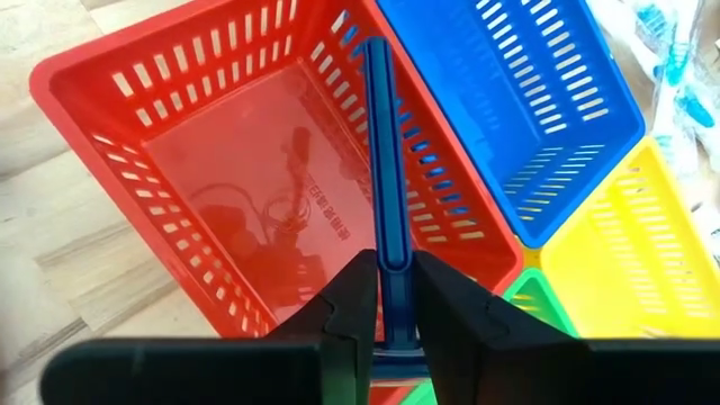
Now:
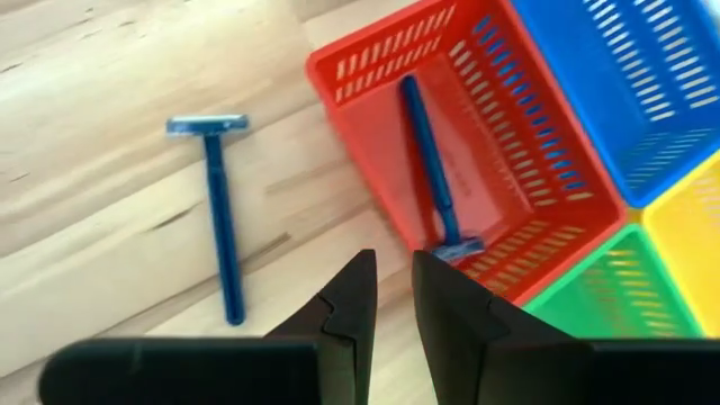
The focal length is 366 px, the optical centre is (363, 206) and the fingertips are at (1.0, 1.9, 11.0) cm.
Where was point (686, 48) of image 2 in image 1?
[576, 56]
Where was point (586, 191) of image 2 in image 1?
[478, 229]
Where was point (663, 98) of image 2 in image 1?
[555, 109]
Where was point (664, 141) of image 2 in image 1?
[559, 158]
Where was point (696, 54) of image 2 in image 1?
[586, 62]
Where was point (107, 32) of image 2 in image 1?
out of view
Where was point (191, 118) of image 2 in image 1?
out of view
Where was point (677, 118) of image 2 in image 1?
[571, 131]
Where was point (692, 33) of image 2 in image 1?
[580, 39]
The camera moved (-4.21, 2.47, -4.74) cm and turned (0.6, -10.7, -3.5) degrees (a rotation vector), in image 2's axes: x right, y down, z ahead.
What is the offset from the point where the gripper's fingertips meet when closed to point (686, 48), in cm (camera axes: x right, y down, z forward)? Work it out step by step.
Match in image 1: (576, 56)
Lens distortion: small
With the camera's turn undone = (576, 56) rotated by (-0.6, 10.7, 3.5) degrees = (689, 56)
Parallax in y = 56 - 48 = 8 px, too small to triangulate
Depth: about 22.4 cm
Right of the camera: about 20.1 cm
Down from the camera: about -9.8 cm
From the fingertips = (right, down, depth) - fingertips = (20.1, -9.8, 22.4) - (1.0, 1.9, 11.0) = (19.1, -11.7, 11.4) cm
If I closed now, would that point be between the fingertips? no
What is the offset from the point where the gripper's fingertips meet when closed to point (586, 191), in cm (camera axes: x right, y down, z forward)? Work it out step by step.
Match in image 1: (478, 229)
Lens distortion: small
With the camera's turn undone = (478, 229) rotated by (-0.6, 10.7, 3.5) degrees = (557, 245)
Parallax in y = 245 - 191 = 54 px
Pixels from centre = 245 - 206 = 39 px
Depth = (focal length * move down - pixels from centre * move ahead) / parallax = (366 * 2.47 - 39 * (-4.74)) / 54 = (904.02 - (-184.86)) / 54 = 1088.88 / 54 = 20.2 cm
Right of the camera: about 12.5 cm
Down from the camera: about -0.8 cm
From the fingertips = (right, down, depth) - fingertips = (12.5, -0.8, 20.2) - (1.0, 1.9, 11.0) = (11.5, -2.7, 9.2) cm
If I closed now, would that point be between the fingertips? no
